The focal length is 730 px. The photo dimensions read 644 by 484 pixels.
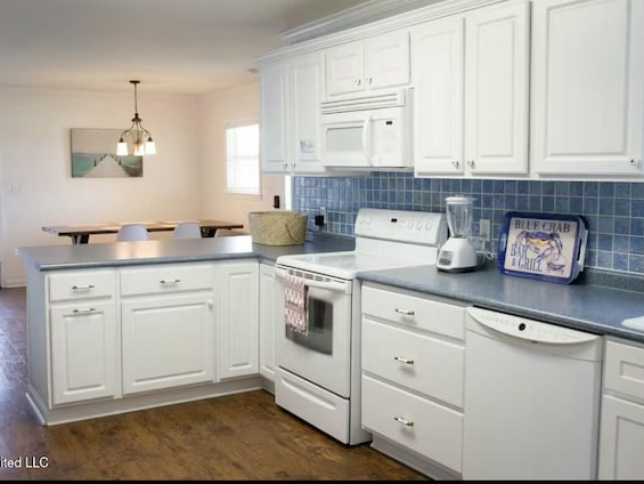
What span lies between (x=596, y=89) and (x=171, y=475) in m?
2.28

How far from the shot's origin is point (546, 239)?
10.2ft

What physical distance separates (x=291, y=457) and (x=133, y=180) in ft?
20.6

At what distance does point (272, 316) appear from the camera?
4.00 metres

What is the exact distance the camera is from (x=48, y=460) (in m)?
3.26

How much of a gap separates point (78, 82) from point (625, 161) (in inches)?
260

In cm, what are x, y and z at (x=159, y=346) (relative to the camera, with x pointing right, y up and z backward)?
(-88, -56, -389)

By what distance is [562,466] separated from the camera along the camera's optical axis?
2.38 meters

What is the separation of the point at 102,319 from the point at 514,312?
2155 mm

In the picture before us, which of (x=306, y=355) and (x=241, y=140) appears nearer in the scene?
(x=306, y=355)

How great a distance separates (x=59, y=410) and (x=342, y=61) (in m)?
2.36

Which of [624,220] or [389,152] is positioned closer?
[624,220]

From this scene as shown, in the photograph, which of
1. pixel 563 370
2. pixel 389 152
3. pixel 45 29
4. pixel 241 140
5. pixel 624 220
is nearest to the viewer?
pixel 563 370

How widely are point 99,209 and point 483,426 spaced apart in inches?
274

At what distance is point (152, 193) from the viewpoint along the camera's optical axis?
9080 millimetres

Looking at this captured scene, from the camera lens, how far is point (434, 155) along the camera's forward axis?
3.34 m

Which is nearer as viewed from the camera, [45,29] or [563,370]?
[563,370]

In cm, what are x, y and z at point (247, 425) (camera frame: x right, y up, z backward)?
(-38, -94, -373)

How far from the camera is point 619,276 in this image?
287cm

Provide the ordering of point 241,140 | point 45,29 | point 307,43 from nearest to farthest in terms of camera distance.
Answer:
point 307,43
point 45,29
point 241,140

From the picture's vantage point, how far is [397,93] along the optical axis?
11.4ft

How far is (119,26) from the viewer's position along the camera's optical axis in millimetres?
4896

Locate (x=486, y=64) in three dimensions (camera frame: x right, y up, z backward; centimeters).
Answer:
(68, 74, -303)
